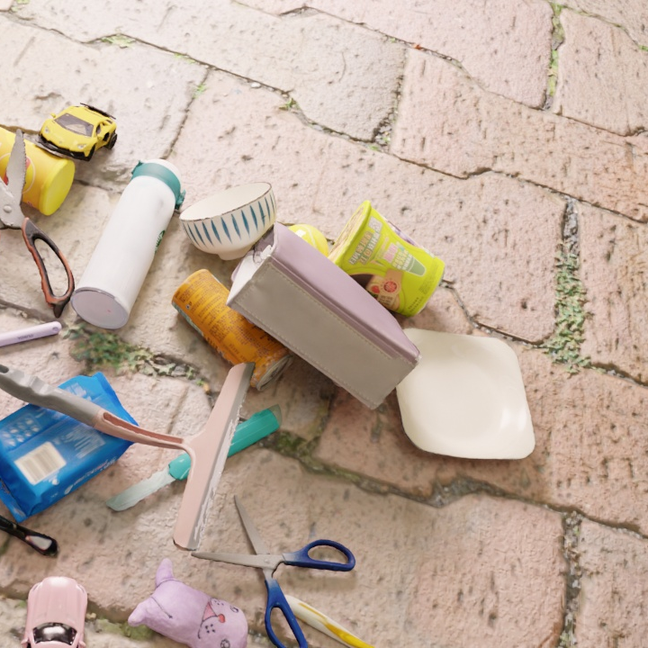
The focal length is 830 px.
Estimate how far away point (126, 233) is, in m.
0.923
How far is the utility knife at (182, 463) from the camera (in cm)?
86.0
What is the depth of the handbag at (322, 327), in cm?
90.3
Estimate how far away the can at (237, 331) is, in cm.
92.5
